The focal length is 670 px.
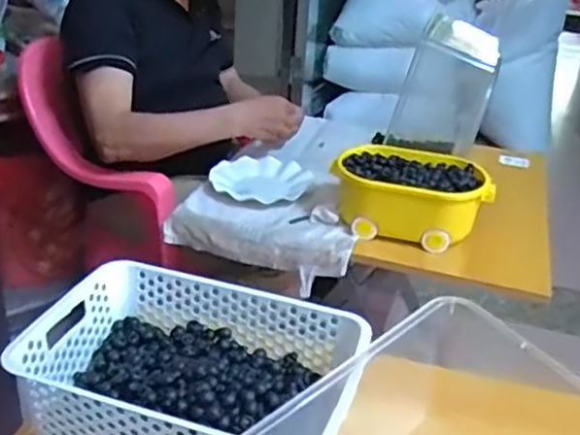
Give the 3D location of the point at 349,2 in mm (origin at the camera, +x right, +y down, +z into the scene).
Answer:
(249, -906, 2813)

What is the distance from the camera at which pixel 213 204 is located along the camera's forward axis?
1.122m

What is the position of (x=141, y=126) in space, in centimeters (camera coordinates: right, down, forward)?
(-27.1, -16.5, 120.4)

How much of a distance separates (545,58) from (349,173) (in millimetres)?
1898

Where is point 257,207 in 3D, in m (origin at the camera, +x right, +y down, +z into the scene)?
(-0.054, -0.017, 1.121)

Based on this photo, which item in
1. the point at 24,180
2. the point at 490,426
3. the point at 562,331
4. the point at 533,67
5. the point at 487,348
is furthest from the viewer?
the point at 533,67

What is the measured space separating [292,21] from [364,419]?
2226mm

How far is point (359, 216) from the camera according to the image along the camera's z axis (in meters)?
1.048

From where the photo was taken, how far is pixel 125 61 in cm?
125.6

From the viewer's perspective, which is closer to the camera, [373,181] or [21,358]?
[21,358]

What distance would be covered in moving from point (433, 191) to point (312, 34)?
1.787 m

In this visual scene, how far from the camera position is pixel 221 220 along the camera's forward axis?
1082 mm

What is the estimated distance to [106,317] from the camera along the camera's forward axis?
29.35 inches

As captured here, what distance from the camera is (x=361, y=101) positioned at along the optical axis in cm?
268.6

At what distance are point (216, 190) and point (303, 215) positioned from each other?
159 millimetres

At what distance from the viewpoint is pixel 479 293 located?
1818mm

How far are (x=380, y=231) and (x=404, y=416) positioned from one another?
0.475 meters

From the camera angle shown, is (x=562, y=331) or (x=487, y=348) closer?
(x=487, y=348)

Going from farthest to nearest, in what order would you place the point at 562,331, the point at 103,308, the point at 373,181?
the point at 562,331
the point at 373,181
the point at 103,308

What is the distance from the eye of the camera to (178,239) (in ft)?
3.597

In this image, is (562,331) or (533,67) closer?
(562,331)

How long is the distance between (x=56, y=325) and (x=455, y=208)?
2.007ft

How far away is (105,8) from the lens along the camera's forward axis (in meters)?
1.255
